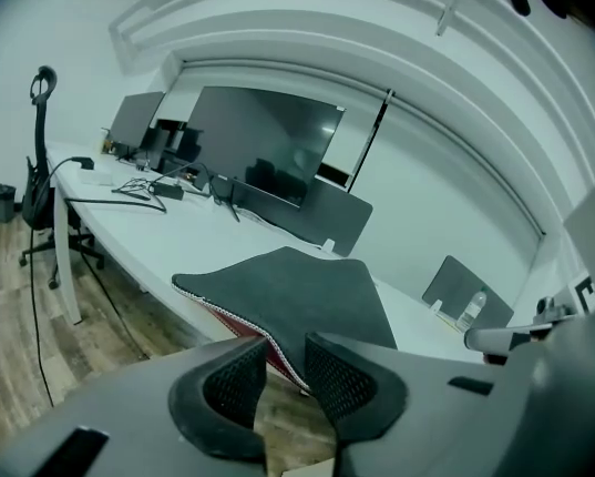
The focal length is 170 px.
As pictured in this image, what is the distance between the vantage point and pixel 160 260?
0.153 m

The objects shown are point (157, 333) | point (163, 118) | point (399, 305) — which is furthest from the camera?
point (163, 118)

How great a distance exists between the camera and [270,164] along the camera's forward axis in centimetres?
51.6

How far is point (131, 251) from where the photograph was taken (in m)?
0.137

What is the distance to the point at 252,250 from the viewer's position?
1.055ft

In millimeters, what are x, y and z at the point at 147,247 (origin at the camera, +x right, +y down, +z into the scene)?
(-180, 8, 159)

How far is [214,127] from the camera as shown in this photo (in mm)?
539

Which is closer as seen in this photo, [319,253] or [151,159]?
[319,253]

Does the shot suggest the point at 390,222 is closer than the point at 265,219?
No

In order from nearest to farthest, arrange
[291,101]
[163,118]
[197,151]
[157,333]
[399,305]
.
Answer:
[399,305]
[291,101]
[197,151]
[157,333]
[163,118]

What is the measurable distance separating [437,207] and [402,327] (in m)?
0.886

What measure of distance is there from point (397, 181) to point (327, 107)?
61.1 cm

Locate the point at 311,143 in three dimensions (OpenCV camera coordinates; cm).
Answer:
(4.6, -29.2, 48.4)

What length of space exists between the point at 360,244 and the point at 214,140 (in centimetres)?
86.2

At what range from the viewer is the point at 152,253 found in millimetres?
156

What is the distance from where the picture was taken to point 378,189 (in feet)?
2.866

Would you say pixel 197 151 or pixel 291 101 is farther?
pixel 197 151

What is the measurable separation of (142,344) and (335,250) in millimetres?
1057

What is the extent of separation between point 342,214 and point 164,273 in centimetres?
60.9

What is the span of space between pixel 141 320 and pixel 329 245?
43.22 inches

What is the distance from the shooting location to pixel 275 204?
0.686 m

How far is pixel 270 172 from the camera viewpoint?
519mm

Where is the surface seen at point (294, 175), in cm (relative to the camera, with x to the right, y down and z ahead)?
(-0.9, -19.5, 50.6)
